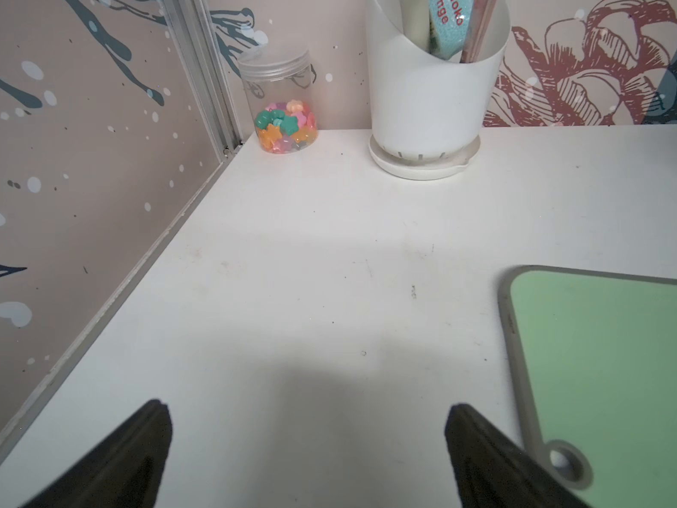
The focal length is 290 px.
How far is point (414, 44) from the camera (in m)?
0.234
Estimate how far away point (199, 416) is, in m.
0.182
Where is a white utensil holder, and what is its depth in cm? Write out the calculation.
Pixel: (433, 88)
Opposite edges: (369, 89), (491, 89)
Size in the image = 491 - 369 = 122 px
Actual size ~ 11.0 cm
Depth = focal length * actual size / size in the image = 290 * 11.0 / 122 = 26.1 cm
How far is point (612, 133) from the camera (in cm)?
31.4
